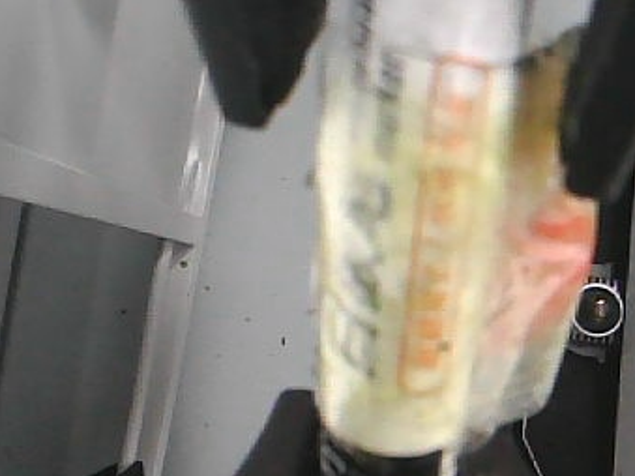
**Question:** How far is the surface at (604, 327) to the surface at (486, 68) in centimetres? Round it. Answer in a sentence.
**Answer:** Taking depth into account, the surface at (604, 327) and the surface at (486, 68) are 79 cm apart.

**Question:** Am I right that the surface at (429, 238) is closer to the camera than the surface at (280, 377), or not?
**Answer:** Yep.

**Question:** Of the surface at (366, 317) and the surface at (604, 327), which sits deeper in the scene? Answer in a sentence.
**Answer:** Of the surface at (366, 317) and the surface at (604, 327), the camera is farther from the surface at (604, 327).

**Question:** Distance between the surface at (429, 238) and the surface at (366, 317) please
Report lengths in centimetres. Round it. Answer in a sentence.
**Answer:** The real-world distance between the surface at (429, 238) and the surface at (366, 317) is approximately 1 cm.

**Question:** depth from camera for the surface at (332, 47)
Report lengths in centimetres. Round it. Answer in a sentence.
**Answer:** The distance from the camera to the surface at (332, 47) is 7 cm.

